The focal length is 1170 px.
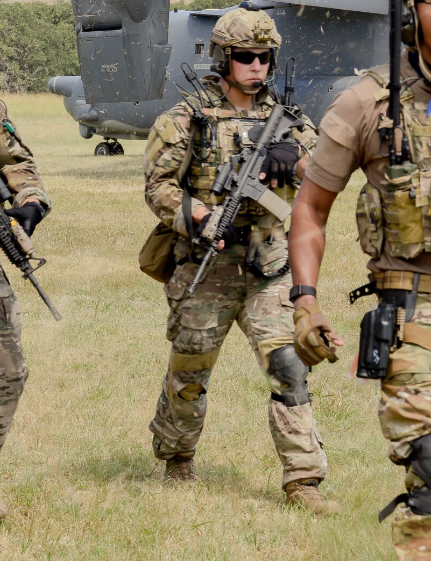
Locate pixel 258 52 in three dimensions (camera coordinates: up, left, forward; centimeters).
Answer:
(118, -22, 603)

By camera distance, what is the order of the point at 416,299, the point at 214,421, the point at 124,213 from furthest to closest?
1. the point at 124,213
2. the point at 214,421
3. the point at 416,299

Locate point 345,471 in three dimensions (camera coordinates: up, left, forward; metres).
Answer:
(-1.02, -0.69, 6.38)

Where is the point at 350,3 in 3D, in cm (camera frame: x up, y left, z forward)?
(424, -206, 1788)

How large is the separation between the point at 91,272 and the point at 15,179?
23.3 feet

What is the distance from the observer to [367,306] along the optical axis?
10.6m

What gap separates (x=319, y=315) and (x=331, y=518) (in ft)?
6.40

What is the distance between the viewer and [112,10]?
15586 millimetres

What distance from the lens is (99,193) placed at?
1994 centimetres

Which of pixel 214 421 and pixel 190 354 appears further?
pixel 214 421

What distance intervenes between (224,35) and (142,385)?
10.0ft

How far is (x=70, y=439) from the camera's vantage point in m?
6.95

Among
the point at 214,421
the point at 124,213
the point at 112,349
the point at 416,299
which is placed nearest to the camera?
the point at 416,299

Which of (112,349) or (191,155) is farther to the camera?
(112,349)

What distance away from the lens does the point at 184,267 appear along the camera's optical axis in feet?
20.0

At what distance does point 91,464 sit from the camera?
652 cm

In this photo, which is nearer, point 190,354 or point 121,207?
point 190,354

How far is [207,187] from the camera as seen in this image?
6075mm

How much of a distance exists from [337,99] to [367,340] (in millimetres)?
839

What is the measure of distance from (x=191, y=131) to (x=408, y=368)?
270cm

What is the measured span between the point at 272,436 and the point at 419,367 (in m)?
2.27

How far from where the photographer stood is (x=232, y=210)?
583 cm

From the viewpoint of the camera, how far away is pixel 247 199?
5.91 metres
